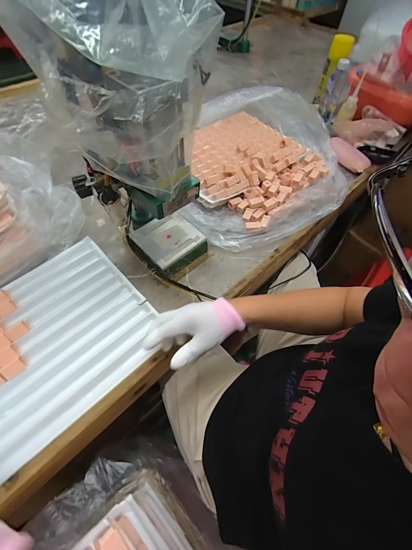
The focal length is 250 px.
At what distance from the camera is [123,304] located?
0.51m

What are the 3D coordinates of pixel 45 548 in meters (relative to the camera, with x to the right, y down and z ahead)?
(-0.284, 0.481, 0.448)

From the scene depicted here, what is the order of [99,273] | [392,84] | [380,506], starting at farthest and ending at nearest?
[392,84]
[99,273]
[380,506]

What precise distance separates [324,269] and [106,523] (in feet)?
3.14

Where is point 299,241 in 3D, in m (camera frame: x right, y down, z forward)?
(0.219, -0.078, 0.597)

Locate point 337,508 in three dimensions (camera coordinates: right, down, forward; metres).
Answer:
(0.173, 0.307, 0.335)

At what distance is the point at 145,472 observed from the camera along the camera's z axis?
521 millimetres

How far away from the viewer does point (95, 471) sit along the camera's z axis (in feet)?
1.64

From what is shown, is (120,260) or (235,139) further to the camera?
(235,139)

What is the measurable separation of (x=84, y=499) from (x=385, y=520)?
1.617 feet

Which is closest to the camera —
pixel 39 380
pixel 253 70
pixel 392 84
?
pixel 39 380

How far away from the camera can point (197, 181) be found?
42.8 centimetres

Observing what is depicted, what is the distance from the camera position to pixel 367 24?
3.353 ft

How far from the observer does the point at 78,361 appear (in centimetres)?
44.9

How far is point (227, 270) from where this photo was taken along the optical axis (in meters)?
0.56

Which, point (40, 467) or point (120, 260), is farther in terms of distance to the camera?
point (120, 260)

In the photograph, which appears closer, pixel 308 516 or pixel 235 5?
pixel 308 516

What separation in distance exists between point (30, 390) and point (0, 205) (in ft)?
1.06

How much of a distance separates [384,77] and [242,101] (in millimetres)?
404

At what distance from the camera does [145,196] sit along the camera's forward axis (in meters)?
0.40

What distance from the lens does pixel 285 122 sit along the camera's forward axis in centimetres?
75.0

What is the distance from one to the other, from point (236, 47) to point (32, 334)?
148.9 cm

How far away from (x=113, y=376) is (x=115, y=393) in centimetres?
4.1
